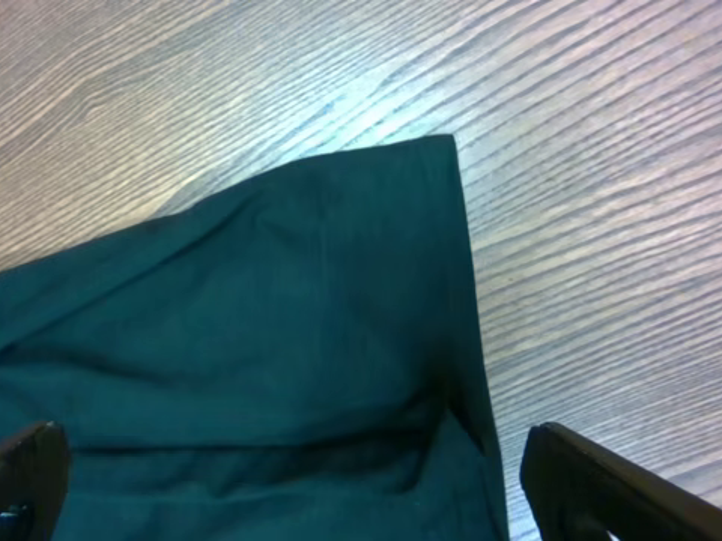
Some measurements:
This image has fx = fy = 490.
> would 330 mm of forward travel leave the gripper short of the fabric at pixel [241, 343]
no
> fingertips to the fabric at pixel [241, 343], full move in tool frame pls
37 mm left, then 110 mm down, then 204 mm forward
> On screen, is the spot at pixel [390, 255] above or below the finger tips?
above
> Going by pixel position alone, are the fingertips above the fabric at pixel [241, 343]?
no
